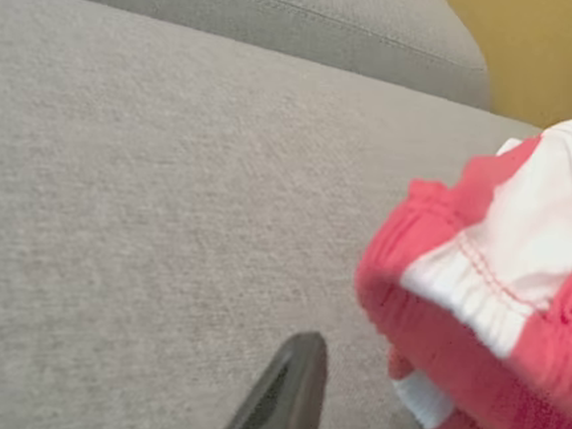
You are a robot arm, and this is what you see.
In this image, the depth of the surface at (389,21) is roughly 24.5in.
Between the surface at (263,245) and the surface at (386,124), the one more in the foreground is the surface at (263,245).
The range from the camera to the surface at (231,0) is 20.8in.
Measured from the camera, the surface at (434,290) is 5.0in away.
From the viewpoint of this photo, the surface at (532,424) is 4.8in away.
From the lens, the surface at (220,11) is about 20.7in away.
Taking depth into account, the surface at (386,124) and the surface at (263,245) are 6.0in apart.
